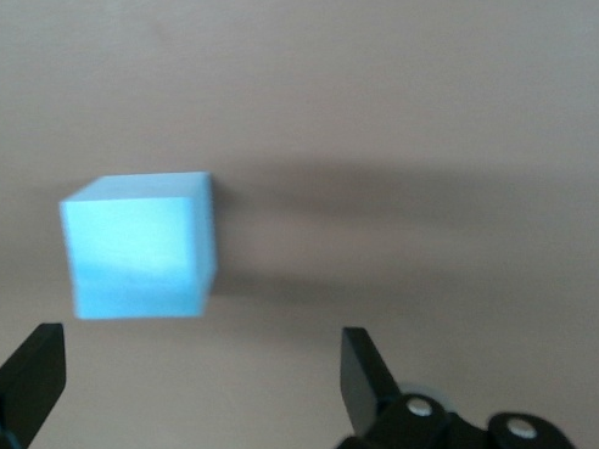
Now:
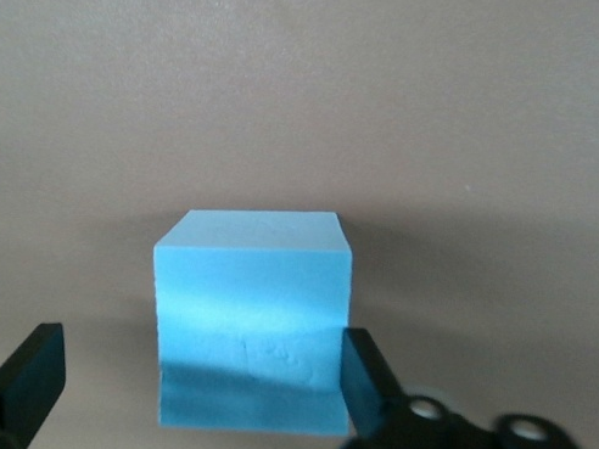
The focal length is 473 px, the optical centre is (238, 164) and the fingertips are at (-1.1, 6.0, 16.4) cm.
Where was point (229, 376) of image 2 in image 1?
[117, 285]
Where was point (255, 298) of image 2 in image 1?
[133, 233]
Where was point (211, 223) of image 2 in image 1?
[112, 184]
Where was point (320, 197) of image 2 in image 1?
[193, 161]
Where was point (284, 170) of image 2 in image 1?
[165, 143]
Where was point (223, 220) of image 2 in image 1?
[118, 182]
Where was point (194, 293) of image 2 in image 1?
[93, 234]
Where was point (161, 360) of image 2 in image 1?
[76, 278]
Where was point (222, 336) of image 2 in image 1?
[114, 259]
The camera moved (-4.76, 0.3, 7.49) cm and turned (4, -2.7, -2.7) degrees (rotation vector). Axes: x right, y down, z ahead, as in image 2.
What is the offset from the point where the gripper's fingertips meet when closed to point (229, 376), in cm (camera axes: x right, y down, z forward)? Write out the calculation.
Same point in image 1: (117, 285)
Lens distortion: small
Without the rotation = (117, 285) rotated by (-4, 2.7, 2.7) degrees = (132, 314)
Disparity in x = 132 - 229 = -97 px
Pixels from centre = 132 - 238 = -106 px
Depth = (focal length × move right - pixels from centre × move ahead) / disparity = (473 × (-4.76) - (-106) × 7.49) / (-97) = (-2251.48 - (-793.94)) / (-97) = -1457.54 / (-97) = 15.0 cm
Right of the camera = (x - centre x) × depth / focal length = (229 - 238) × 15.0 / 473 = -0.3 cm
Down from the camera = (y - centre y) × depth / focal length = (376 - 164) × 15.0 / 473 = 6.7 cm
Offset = (right, down, depth) - fingertips = (-0.3, 6.7, 15.0) - (-1.1, 6.0, 16.4) = (0.8, 0.7, -1.4) cm
Between the fingers? yes
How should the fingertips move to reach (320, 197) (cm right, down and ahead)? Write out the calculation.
Same point in image 1: (193, 161)
Lens distortion: small
Without the rotation = (193, 161) rotated by (-4, 2.7, 2.7) degrees = (215, 192)
Disparity in x = 215 - 320 = -105 px
Pixels from centre = 215 - 238 = -23 px
Depth = (focal length × move right - pixels from centre × move ahead) / disparity = (473 × (-4.76) - (-23) × 7.49) / (-105) = (-2251.48 - (-172.27)) / (-105) = -2079.21 / (-105) = 19.8 cm
Right of the camera = (x - centre x) × depth / focal length = (320 - 238) × 19.8 / 473 = 3.4 cm
Down from the camera = (y - centre y) × depth / focal length = (197 - 164) × 19.8 / 473 = 1.4 cm
Offset = (right, down, depth) - fingertips = (3.4, 1.4, 19.8) - (-1.1, 6.0, 16.4) = (4.5, -4.6, 3.4) cm
Between the fingers? no
